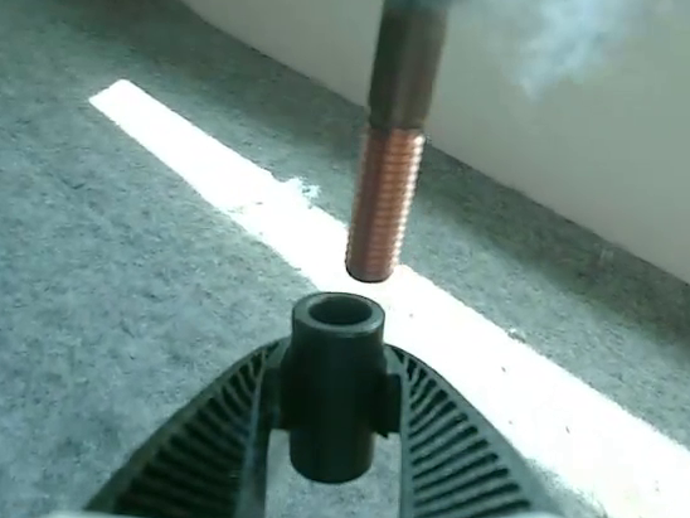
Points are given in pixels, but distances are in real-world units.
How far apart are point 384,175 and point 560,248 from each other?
0.37 m

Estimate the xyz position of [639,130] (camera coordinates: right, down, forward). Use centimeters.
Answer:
(21.6, -9.4, 41.0)

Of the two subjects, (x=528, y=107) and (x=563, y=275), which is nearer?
(x=563, y=275)

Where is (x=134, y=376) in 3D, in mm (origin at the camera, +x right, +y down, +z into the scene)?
(-92, 51, 254)

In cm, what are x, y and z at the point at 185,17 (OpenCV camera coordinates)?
(-18.0, -27.3, 64.6)

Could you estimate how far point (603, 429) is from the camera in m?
0.29

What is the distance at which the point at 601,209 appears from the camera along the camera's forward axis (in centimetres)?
44.8

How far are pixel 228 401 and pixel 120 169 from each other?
0.31m

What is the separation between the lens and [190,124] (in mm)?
450

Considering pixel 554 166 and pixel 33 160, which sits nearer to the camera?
pixel 33 160

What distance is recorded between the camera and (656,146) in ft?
1.33

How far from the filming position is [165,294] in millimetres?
297

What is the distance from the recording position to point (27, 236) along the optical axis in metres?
0.31

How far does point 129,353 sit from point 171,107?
0.27 meters

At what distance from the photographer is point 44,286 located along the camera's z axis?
0.931 feet

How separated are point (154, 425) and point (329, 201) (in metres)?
0.21

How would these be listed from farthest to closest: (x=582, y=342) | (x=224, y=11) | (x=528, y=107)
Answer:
(x=224, y=11) > (x=528, y=107) > (x=582, y=342)

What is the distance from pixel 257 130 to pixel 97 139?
12.3 centimetres

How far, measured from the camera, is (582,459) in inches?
10.65

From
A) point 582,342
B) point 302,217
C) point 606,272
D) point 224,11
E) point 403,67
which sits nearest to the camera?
point 403,67

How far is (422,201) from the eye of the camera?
43.6 centimetres

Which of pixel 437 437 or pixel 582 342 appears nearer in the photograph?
pixel 437 437

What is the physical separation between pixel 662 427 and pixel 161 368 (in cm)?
25.7
